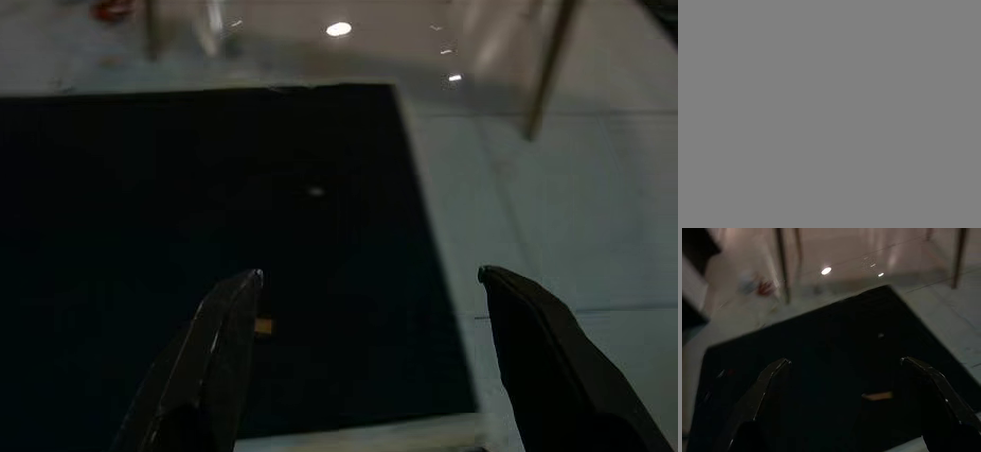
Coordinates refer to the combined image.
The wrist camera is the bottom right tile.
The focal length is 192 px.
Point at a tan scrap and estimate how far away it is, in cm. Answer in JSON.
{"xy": [877, 395], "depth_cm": 83.5}
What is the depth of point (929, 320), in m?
1.022
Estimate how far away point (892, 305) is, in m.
1.123
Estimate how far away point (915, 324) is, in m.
1.020
